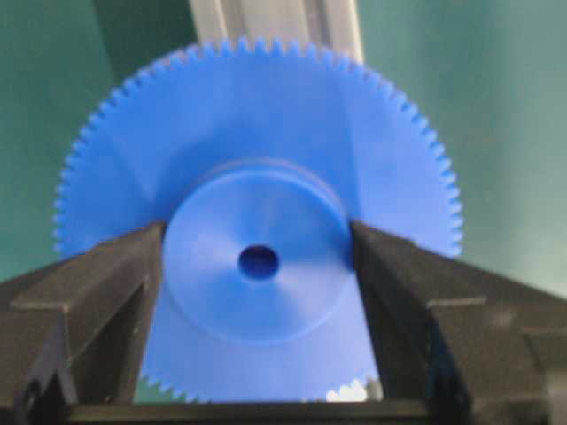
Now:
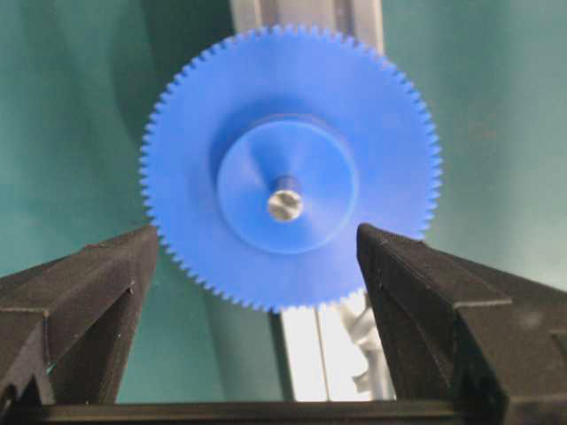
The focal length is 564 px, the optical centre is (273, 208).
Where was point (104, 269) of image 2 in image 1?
on the gripper
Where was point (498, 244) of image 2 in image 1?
[512, 258]
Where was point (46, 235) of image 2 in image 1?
[15, 259]
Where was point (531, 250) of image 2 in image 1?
[548, 263]
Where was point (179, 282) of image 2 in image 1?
hidden
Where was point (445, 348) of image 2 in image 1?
on the gripper
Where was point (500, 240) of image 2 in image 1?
[515, 253]
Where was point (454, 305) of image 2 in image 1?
on the gripper
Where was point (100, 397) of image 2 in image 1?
on the gripper
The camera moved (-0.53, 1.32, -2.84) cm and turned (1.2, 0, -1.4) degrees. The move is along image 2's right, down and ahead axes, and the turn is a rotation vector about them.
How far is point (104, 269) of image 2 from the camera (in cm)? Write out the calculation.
In image 1: it moves with the camera, so can't triangulate
Depth: about 12.4 cm
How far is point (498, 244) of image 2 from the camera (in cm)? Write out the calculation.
In image 1: (512, 258)
Lens distortion: small
With the camera's turn undone = (512, 258) rotated by (-1.2, 0, 1.4) degrees = (511, 276)
Shift in y = 276 - 244 = 32 px
Pixels from centre = 276 - 208 = 68 px
Depth = (focal length * move down - pixels from centre * move ahead) / shift = (564 * 1.32 - 68 * (-2.84)) / 32 = (744.48 - (-193.12)) / 32 = 937.6 / 32 = 29.3 cm
